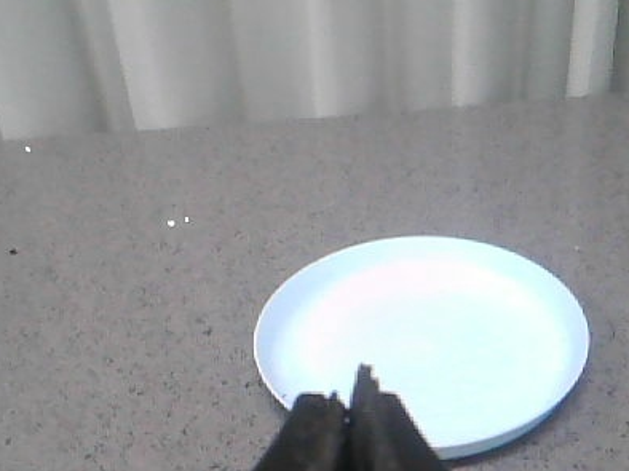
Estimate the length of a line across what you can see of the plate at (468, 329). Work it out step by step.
True span ≈ 18.2 cm
Edge pixels: (276, 290), (572, 385)
Apparent span = √((572 − 276)² + (385 − 290)²) = 311 px
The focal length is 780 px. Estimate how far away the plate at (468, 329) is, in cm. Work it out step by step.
Depth = focal length × true span / apparent span = 780 × 18.2 / 311 = 45.6 cm
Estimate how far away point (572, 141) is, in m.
0.655
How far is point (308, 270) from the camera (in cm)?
49.3
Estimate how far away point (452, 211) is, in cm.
57.6
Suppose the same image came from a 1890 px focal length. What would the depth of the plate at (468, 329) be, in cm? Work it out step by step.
Depth = focal length × true span / apparent span = 1890 × 18.2 / 311 = 110.6 cm
